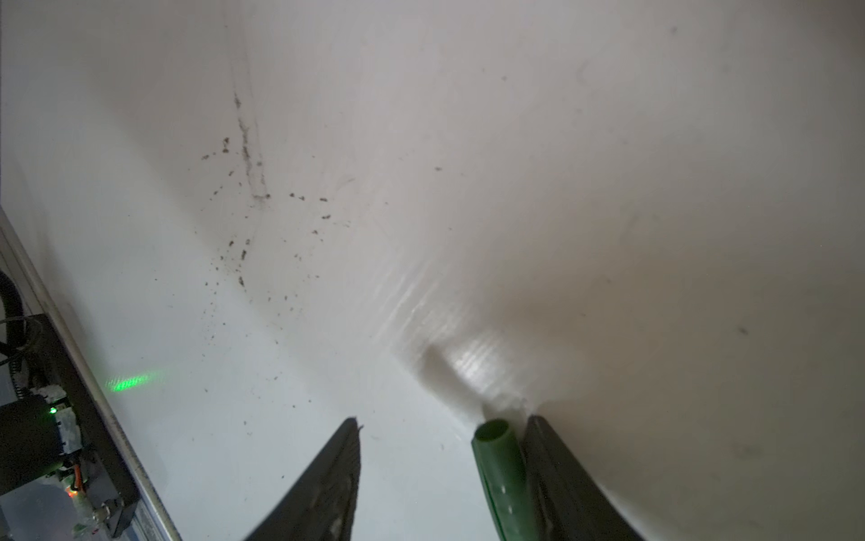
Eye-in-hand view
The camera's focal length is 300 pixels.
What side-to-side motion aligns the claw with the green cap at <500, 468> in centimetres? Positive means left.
-1.9
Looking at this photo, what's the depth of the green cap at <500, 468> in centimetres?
9.6
